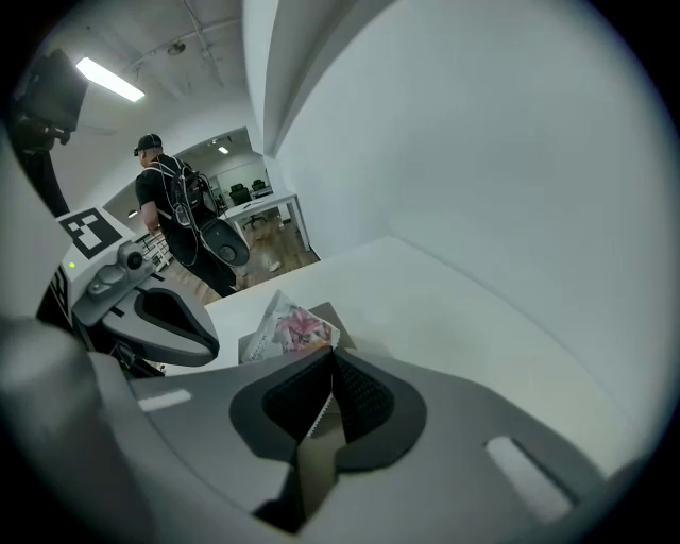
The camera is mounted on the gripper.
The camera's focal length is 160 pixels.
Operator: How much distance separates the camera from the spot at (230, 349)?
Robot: 9.0in
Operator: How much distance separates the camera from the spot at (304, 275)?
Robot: 14.2in
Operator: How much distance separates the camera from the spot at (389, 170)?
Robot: 14.3in
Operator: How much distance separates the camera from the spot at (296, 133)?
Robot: 36.1in
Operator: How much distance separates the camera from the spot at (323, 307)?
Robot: 7.4in
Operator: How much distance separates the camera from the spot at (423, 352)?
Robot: 7.0in
